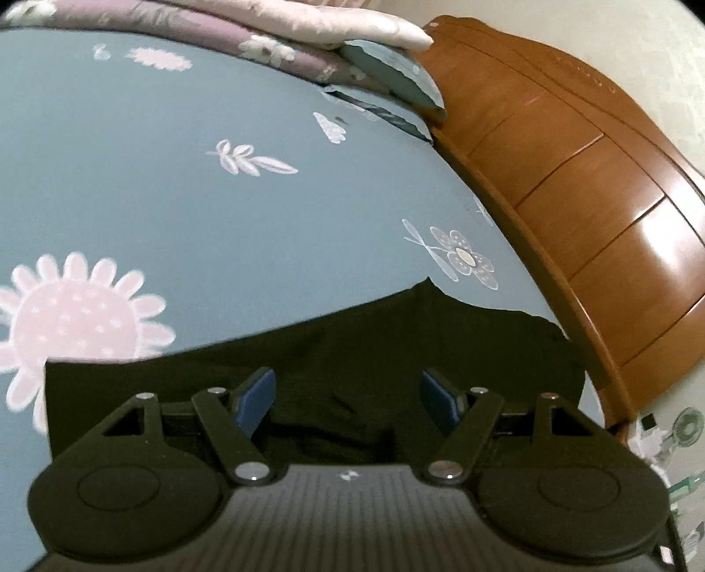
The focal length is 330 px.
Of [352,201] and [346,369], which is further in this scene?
[352,201]

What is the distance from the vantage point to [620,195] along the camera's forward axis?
591mm

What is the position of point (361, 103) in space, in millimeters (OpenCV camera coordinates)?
(37, -584, 865)

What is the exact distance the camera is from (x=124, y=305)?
190 millimetres

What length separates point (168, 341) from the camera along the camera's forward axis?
0.198 m

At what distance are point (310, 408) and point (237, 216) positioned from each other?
8.19 inches

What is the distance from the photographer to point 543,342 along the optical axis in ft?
1.476

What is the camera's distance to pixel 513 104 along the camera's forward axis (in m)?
0.836

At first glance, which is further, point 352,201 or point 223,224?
point 352,201

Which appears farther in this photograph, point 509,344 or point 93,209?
point 509,344

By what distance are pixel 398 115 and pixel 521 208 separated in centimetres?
48.7

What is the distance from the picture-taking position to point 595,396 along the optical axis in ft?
1.843

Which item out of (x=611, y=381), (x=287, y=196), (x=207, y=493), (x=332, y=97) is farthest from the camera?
(x=332, y=97)

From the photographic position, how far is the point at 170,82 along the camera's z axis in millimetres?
407

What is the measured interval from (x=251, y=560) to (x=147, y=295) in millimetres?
217

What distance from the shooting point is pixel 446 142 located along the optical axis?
1.007 metres

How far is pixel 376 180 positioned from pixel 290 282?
1.120ft

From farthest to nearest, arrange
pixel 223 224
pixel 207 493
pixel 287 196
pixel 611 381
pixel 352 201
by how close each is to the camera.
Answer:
pixel 611 381 > pixel 352 201 > pixel 287 196 > pixel 223 224 > pixel 207 493

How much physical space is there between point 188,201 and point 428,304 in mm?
277

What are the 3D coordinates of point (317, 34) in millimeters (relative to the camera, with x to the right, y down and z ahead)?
(-89, -730, 692)

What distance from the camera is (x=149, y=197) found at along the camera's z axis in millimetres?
256

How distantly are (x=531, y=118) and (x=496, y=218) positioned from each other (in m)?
0.363

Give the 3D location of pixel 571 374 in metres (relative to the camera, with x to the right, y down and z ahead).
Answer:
(0.358, 0.123, 0.432)
